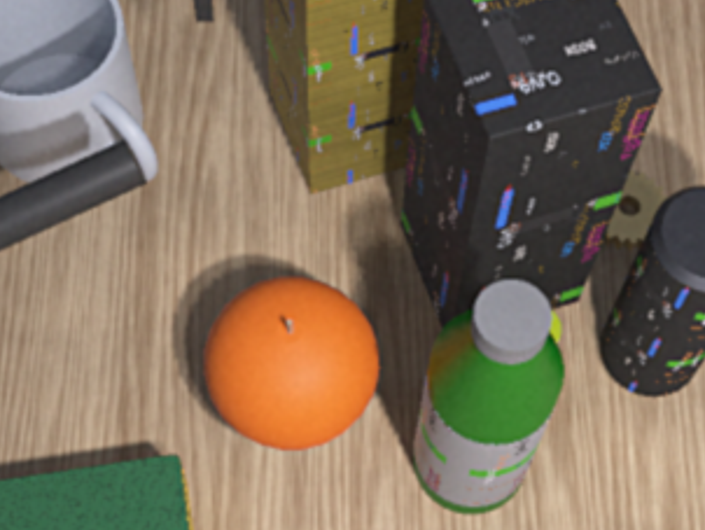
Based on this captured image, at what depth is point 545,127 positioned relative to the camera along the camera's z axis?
0.548m

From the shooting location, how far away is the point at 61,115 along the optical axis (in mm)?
698

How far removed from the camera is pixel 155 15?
2.651 feet

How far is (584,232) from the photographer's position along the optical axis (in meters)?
0.654

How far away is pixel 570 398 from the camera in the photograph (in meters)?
0.710

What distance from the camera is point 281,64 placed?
0.722 metres

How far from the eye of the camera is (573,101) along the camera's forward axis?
54.9 cm

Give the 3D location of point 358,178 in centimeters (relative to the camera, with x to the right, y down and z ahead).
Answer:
(0.3, -4.6, 76.0)

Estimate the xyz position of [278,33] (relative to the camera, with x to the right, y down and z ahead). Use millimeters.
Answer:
(-36, -114, 701)

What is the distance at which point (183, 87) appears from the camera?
78.7 cm

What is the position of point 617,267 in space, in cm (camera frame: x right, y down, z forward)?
(14.2, 0.1, 74.3)

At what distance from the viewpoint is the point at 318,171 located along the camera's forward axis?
0.739 m
